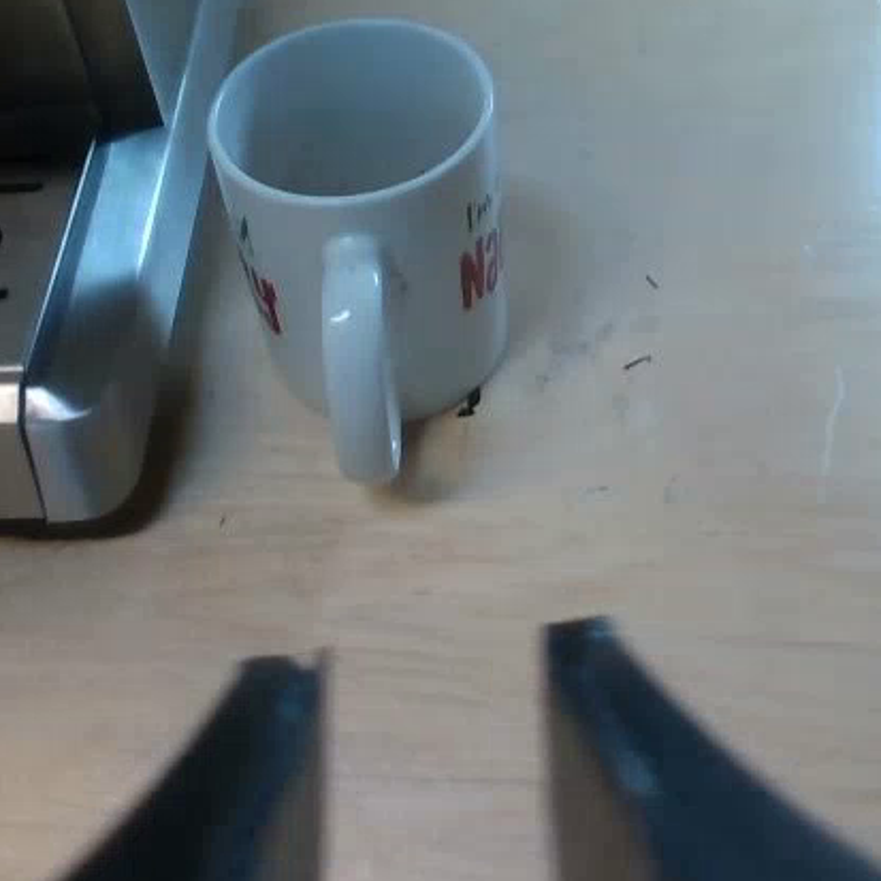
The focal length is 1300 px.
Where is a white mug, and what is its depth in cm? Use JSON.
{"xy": [359, 225], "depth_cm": 35.0}
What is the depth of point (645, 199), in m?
0.472
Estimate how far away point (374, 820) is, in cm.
33.8
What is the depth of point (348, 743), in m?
0.352
